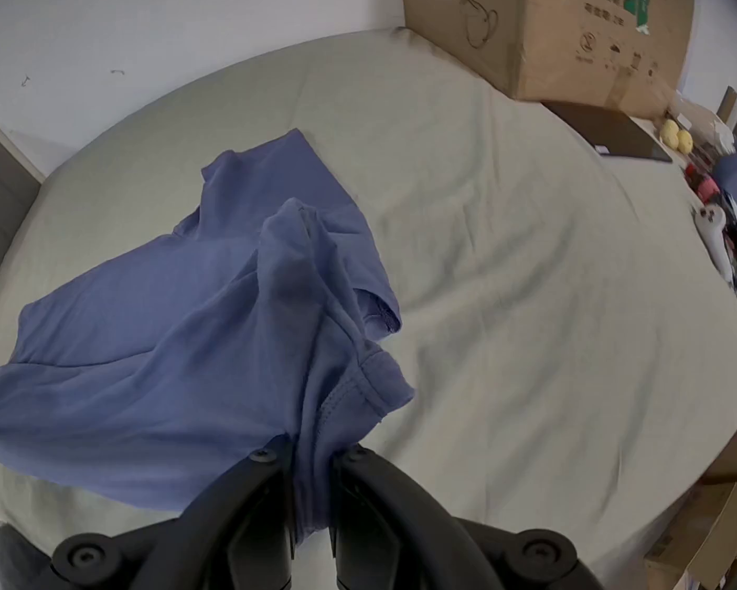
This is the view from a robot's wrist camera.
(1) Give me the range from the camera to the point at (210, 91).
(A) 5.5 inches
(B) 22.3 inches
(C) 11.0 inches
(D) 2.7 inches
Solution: (B) 22.3 inches
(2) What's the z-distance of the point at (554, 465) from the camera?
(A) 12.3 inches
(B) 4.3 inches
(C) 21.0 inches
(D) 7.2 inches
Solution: (D) 7.2 inches
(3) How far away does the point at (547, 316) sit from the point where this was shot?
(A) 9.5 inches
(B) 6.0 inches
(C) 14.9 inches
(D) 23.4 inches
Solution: (A) 9.5 inches
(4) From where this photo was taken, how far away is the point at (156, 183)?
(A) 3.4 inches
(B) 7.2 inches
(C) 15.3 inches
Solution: (C) 15.3 inches
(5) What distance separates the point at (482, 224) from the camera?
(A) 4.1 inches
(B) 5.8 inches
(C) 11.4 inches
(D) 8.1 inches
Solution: (C) 11.4 inches
